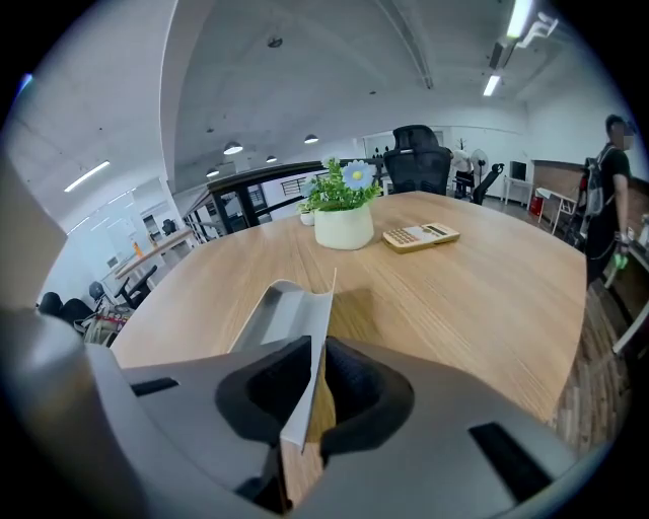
What's the depth to point (225, 306)? [cm]
around 21.7 centimeters
Answer this for the image: point (423, 184) closer to the camera than point (232, 322)?
no
is point (244, 322) nearer to camera compared to point (445, 300)
no
